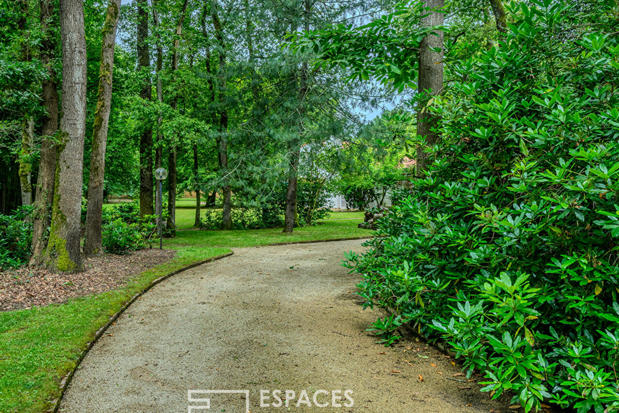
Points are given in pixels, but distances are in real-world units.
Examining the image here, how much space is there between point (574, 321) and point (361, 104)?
37.3ft

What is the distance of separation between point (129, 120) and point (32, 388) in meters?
12.3

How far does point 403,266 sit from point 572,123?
6.21 ft

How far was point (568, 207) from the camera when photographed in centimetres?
257

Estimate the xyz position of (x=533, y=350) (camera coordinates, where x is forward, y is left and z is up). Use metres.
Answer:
(2.77, -1.57, -1.02)

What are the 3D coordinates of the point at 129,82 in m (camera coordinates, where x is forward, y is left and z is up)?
(11.52, 5.90, 4.05)

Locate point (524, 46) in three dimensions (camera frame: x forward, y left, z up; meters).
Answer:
(3.45, -1.95, 1.47)

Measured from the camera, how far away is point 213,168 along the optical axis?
16.9 m

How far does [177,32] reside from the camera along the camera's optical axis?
13535 mm

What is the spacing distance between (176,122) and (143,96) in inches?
71.4

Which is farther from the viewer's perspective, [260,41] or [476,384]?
[260,41]

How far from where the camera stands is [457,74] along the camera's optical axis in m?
3.98

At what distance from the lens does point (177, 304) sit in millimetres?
5496

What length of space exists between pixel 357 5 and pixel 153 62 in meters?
7.91

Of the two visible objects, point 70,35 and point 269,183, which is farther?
point 269,183

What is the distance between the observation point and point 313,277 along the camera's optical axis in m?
7.54

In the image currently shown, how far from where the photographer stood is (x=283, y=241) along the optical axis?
13.1m

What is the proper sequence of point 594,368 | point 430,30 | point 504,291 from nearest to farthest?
point 594,368 → point 504,291 → point 430,30

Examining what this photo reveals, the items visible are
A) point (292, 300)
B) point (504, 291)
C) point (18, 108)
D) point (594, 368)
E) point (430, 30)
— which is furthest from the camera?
point (18, 108)

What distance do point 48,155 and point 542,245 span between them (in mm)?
8525

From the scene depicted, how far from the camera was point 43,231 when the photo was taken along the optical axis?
6.58 m

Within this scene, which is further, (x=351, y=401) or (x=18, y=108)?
(x=18, y=108)

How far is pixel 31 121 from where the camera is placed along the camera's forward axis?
309 inches
